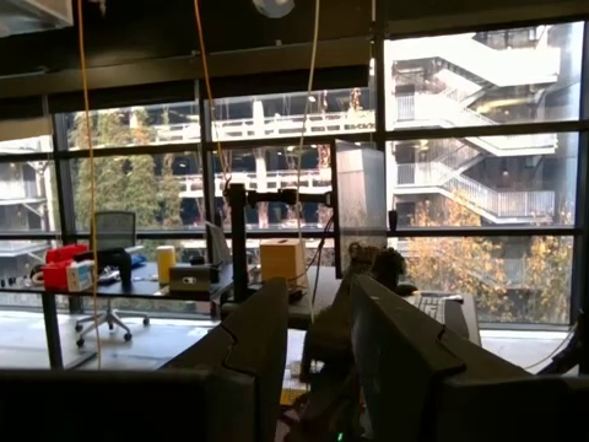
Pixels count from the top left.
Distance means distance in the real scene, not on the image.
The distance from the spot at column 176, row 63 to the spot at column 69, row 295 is 2.15 m.
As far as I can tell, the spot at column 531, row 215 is 3.28 m from the camera.
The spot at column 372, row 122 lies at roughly 3.39 m from the camera.
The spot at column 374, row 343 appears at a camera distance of 0.09 m.
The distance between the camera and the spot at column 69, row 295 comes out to 2.44 m.
